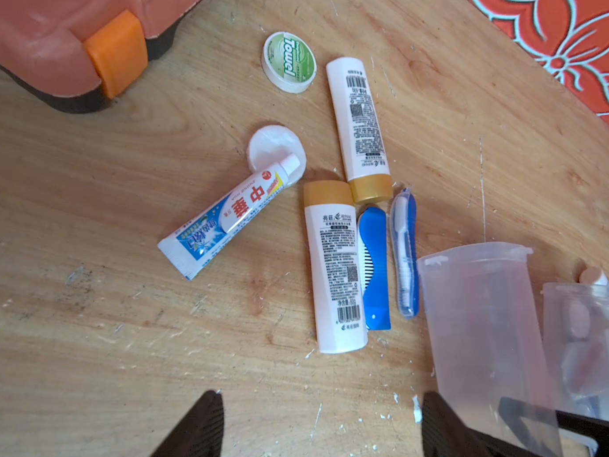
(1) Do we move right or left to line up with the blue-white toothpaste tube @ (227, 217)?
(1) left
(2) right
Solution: (1) left
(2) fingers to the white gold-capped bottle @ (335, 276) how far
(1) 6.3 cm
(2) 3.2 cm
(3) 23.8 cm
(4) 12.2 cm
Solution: (4) 12.2 cm
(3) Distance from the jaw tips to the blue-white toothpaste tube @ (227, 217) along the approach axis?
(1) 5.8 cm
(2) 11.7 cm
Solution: (2) 11.7 cm
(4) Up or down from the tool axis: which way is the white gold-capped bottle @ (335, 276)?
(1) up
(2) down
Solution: (2) down
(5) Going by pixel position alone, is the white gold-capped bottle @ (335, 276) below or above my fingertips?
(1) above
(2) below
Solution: (1) above
